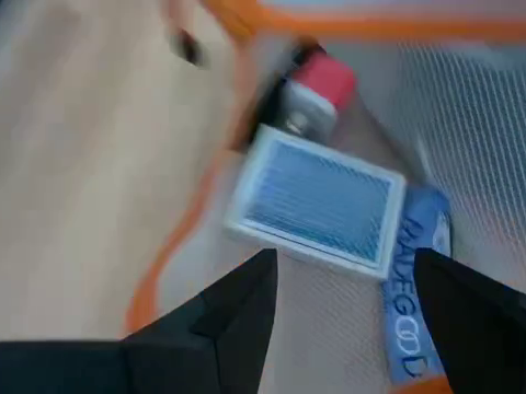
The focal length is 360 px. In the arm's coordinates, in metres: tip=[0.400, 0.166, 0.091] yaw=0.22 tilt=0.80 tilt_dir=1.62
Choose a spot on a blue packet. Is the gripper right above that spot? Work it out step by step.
Blue packet: pixel (424, 226)
Spot straight below the gripper: (297, 304)
Gap right in the image ~ 0.078 m
Gap up in the image ~ 0.048 m
Image right, in the arm's axes = (cos(yaw), sin(yaw)) = (cos(0.22), sin(0.22)) = (0.976, 0.218)
Image up, in the arm's axes = (-sin(yaw), cos(yaw)) = (-0.218, 0.976)
Move = gap right * image right + gap up * image up = 0.078 * (0.976, 0.218) + 0.048 * (-0.218, 0.976) = (0.066, 0.064) m
Goal = tip + move = (0.400, 0.166) + (0.066, 0.064) = (0.466, 0.230) m
Length of the move = sqrt(0.066**2 + 0.064**2) = 0.092 m
Lined up (within 0.02 m)? 0.092 >= 0.02, so no
